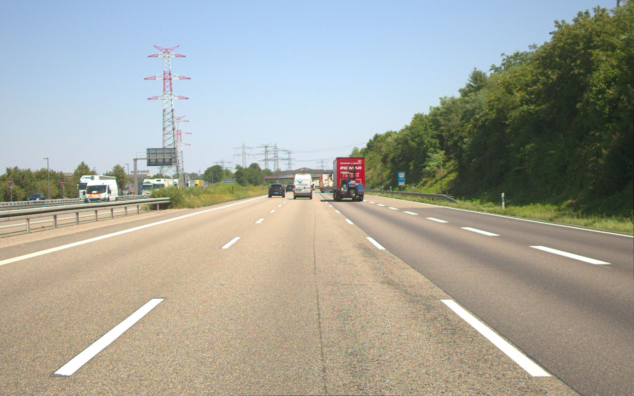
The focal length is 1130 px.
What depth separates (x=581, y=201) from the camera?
5565 cm

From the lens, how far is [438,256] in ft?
80.8

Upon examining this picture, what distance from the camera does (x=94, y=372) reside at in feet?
30.7

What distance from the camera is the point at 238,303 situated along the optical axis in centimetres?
1479

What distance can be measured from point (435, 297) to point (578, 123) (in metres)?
57.8

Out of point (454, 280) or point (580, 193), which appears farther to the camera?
point (580, 193)

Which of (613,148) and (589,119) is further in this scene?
(589,119)

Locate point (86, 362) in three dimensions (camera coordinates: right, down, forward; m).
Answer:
(-1.97, 1.44, 9.75)

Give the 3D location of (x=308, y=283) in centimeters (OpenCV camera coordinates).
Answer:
(-10, 141, 1800)

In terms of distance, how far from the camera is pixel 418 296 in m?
15.8

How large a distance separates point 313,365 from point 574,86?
2232 inches

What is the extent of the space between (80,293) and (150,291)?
1.04 metres

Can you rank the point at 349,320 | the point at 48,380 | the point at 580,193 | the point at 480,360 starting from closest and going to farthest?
the point at 48,380 → the point at 480,360 → the point at 349,320 → the point at 580,193

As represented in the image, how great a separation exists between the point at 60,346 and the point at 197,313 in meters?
2.99

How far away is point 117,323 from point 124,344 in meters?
1.66

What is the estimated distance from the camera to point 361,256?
80.5 feet

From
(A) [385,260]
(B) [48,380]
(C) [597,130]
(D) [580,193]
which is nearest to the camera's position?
(B) [48,380]

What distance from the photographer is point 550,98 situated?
6493cm

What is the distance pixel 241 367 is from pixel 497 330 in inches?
141

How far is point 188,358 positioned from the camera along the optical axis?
1017 cm

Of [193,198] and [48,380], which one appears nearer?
[48,380]

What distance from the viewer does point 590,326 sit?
12.4m

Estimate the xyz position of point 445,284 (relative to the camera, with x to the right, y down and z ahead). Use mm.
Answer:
(2054, 1417, 17806)
